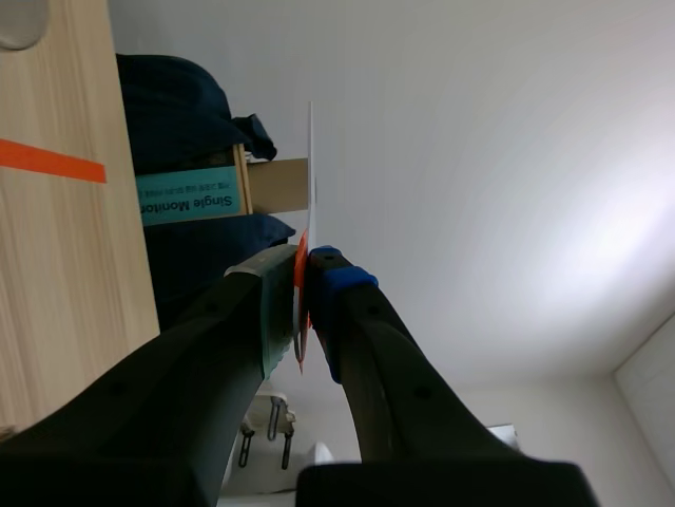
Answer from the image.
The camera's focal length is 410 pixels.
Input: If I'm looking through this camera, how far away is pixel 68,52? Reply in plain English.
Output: Pixel 68,52 lies at roughly 37.9 cm from the camera.
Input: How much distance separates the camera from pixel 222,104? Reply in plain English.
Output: The distance from the camera to pixel 222,104 comes out to 63.1 cm.
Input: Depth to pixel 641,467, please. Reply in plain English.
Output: In this image, the depth of pixel 641,467 is roughly 206.2 cm.
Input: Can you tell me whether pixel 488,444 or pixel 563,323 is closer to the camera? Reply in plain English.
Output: Of pixel 488,444 and pixel 563,323, the camera is closer to pixel 488,444.
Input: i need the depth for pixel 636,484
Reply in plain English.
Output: Seen from the camera, pixel 636,484 lies at a depth of 202.8 cm.
